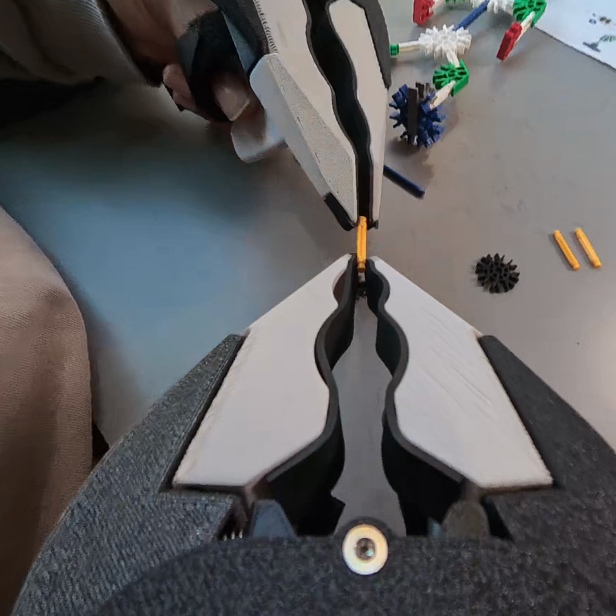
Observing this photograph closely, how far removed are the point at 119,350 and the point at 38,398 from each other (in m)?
0.038

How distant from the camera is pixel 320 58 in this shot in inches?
6.56

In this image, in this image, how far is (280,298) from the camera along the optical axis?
20.3 centimetres

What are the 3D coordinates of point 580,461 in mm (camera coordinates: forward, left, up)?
(62, -48, -27)

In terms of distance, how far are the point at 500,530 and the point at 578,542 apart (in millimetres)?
11

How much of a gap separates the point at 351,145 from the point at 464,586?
139 millimetres

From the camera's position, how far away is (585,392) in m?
0.165

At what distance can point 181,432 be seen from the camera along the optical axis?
0.077m

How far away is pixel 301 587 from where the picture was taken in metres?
0.049

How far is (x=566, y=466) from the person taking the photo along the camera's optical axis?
0.201 ft

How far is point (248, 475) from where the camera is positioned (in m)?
0.067

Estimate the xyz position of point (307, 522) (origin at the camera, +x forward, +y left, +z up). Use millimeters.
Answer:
(157, -1, -85)

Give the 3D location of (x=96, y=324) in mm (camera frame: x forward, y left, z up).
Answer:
(206, 99, -8)

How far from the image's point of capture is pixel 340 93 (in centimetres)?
16.2

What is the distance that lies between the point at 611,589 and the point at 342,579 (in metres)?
0.036

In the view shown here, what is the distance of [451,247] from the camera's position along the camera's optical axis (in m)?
0.208
